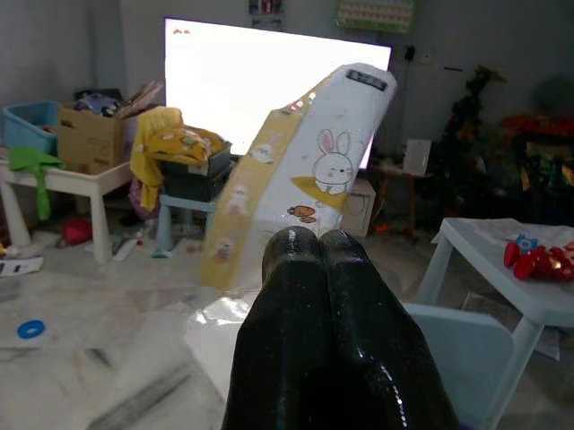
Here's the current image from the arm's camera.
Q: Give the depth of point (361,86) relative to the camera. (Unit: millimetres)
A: 152
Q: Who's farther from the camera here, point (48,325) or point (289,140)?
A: point (48,325)
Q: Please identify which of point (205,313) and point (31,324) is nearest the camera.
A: point (205,313)
